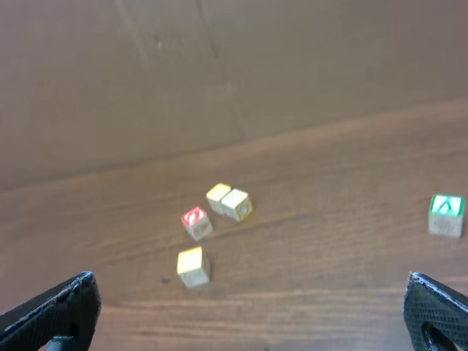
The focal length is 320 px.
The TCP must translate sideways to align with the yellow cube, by 6.8 cm left.
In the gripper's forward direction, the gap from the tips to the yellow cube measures 21.7 cm.
